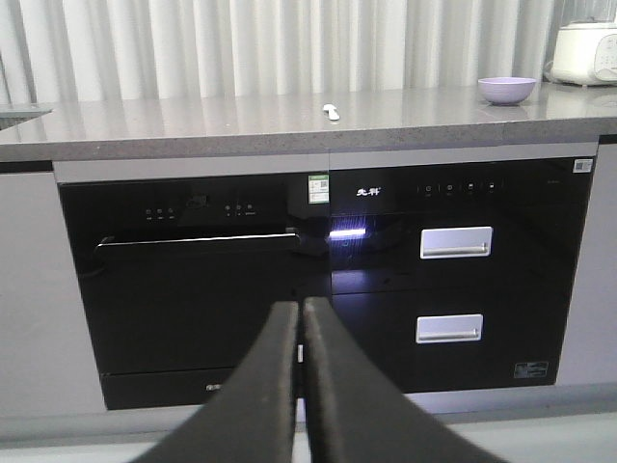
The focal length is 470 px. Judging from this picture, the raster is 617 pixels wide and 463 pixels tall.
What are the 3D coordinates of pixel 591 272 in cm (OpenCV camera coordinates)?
(68.2, 14.5, 111.9)

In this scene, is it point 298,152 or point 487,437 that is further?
point 487,437

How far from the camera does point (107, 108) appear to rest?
1368 millimetres

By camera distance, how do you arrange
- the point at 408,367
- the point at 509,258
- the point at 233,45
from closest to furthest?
the point at 509,258 < the point at 408,367 < the point at 233,45

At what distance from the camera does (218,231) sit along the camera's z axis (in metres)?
1.031

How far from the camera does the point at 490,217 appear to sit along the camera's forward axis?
1051 millimetres

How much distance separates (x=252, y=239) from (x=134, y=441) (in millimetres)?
655

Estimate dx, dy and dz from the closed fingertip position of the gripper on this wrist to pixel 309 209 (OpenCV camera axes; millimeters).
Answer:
(25, -31, 903)

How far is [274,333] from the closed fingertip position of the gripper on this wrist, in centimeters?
2.5

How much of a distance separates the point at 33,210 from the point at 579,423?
4.648 feet

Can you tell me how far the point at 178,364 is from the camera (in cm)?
115.7

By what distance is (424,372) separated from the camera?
1.206 meters

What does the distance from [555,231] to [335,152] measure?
53.1cm

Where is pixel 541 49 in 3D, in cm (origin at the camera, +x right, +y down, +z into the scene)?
(77.6, -51.4, 153.6)

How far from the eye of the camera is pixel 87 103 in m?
1.475

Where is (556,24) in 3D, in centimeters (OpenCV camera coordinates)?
(81.7, -58.8, 151.9)

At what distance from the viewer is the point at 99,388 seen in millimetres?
1173

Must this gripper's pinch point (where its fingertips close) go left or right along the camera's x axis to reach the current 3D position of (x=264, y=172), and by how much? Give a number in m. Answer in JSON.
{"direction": "left", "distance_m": 0.070}

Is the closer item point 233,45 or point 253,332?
point 253,332

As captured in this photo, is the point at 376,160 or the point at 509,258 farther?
the point at 509,258

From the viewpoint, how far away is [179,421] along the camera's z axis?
122.6 centimetres

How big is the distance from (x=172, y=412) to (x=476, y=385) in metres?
0.777

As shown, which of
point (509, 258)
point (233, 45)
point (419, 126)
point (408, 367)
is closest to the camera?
point (419, 126)

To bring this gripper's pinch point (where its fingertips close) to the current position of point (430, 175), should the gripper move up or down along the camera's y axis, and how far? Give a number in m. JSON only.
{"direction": "up", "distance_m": 0.104}

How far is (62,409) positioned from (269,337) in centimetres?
132.8

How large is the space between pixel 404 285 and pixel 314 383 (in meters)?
1.069

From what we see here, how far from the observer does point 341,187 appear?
3.295 ft
